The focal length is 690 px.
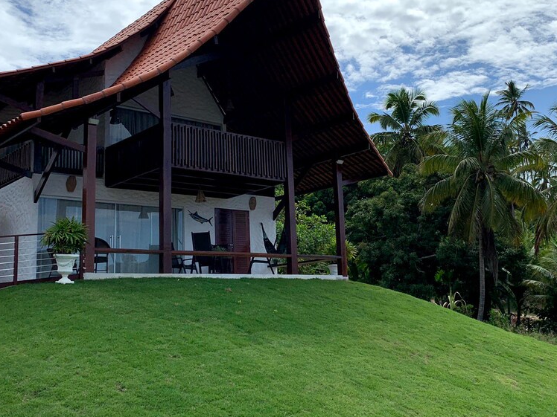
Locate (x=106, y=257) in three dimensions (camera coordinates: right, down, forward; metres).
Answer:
(-4.15, 1.18, 16.78)

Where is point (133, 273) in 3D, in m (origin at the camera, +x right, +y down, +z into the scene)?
(-3.10, 1.40, 14.85)

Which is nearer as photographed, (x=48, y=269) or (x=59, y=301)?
(x=59, y=301)

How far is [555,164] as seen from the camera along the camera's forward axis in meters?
29.8

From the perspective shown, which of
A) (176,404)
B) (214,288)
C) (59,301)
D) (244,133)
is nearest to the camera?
(176,404)

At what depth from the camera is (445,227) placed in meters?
33.1

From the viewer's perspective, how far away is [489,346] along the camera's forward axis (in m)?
13.5

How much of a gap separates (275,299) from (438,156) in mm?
19150

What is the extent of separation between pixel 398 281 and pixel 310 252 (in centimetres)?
457

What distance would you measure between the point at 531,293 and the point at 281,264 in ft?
56.8

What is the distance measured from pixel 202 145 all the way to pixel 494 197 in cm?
1715

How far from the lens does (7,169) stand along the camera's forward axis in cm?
1672

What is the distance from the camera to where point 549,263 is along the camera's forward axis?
105 ft

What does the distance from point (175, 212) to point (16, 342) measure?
30.4ft

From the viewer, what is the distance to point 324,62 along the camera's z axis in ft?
56.3

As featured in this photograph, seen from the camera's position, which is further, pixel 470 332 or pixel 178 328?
pixel 470 332

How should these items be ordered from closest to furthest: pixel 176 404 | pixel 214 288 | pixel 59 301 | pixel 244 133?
pixel 176 404, pixel 59 301, pixel 214 288, pixel 244 133

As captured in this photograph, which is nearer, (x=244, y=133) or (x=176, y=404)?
(x=176, y=404)

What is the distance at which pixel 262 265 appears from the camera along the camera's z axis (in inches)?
803

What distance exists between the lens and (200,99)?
19464 millimetres

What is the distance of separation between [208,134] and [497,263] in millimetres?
19089

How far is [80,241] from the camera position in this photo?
534 inches

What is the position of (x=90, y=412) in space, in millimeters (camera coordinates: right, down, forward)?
(-2017, 2194, 7529)
